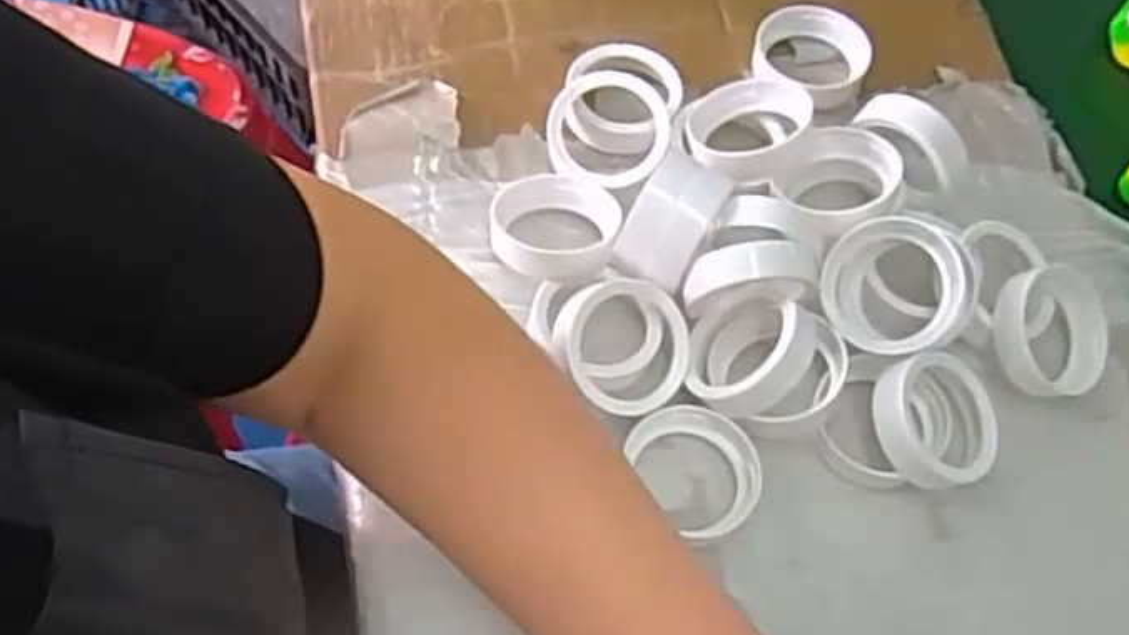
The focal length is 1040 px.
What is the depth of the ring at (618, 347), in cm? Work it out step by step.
Edge pixels: (548, 347), (690, 347)
Real span: about 5.6 cm
Apparent span = 690 - 548 = 142 px
Depth = focal length * real span / apparent span = 1040 * 5.6 / 142 = 41.0 cm
